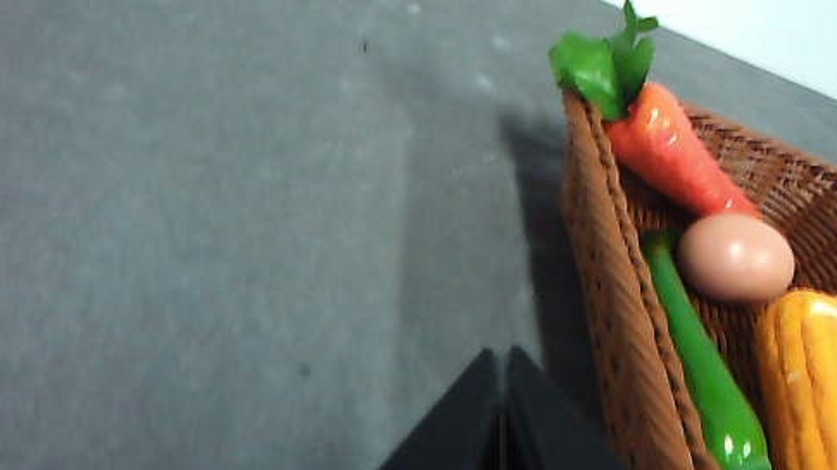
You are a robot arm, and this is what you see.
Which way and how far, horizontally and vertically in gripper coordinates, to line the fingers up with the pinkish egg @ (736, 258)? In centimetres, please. 10.8 centimetres to the right, 9.2 centimetres down
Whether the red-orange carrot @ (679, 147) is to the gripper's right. Yes
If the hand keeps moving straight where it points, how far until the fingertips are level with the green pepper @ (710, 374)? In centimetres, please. 13.9 centimetres
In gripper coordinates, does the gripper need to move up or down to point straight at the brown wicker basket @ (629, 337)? Down
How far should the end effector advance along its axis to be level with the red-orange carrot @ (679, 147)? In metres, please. 0.267 metres
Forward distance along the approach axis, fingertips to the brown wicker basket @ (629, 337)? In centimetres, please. 11.7 centimetres
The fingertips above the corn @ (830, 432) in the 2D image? Yes
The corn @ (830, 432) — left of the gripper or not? No
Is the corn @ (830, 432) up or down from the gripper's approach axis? Down
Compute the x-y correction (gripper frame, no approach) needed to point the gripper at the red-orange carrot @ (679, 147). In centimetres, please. 8.7 centimetres to the right, 5.1 centimetres down
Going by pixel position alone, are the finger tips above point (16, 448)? Yes
